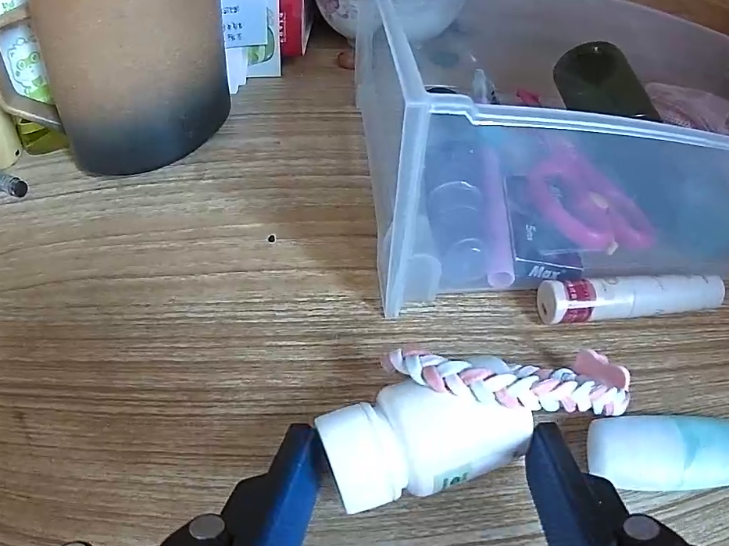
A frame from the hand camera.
Considering the gripper fingers open to 0.49 inches, is the white bottle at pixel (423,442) too wide to fit between them? Write 1 for yes and 0 for no. 1
The white bottle remains still. In the picture, must the brown mug travel down or up to get to it? down
As the image shows it, is the brown mug left or right of the white bottle? left
